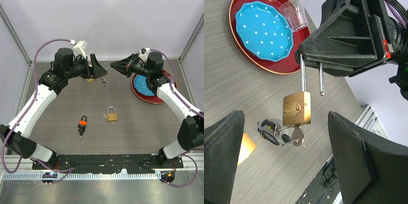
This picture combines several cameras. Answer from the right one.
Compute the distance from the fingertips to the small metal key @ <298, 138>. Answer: 2.3cm in a straight line.
